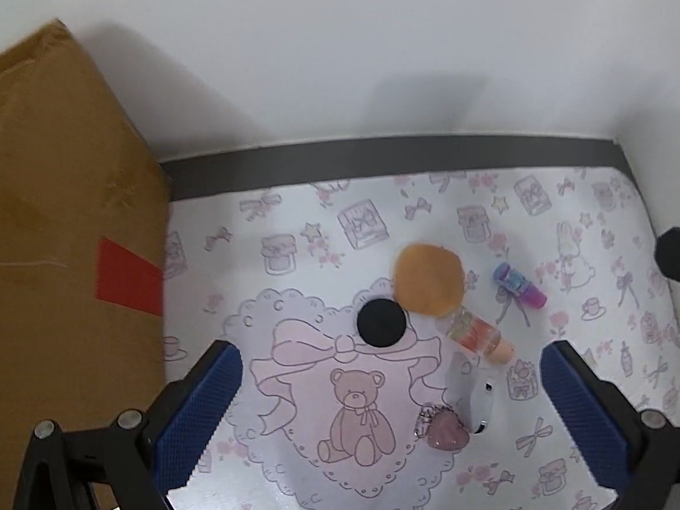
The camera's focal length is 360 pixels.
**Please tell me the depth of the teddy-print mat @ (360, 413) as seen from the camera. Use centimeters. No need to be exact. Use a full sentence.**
In camera coordinates, the teddy-print mat @ (360, 413) has a depth of 26 cm.

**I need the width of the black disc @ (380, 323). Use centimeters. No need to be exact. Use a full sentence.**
The real width of the black disc @ (380, 323) is roughly 4 cm.

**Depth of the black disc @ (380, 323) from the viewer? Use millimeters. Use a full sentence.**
The black disc @ (380, 323) has a depth from the camera of 281 mm.

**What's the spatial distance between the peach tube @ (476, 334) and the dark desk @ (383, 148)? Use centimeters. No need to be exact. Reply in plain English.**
Straight-line distance, the peach tube @ (476, 334) to the dark desk @ (383, 148): 20 cm.

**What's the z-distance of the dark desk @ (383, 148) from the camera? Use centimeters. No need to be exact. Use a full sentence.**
In this image, the depth of the dark desk @ (383, 148) is roughly 35 cm.

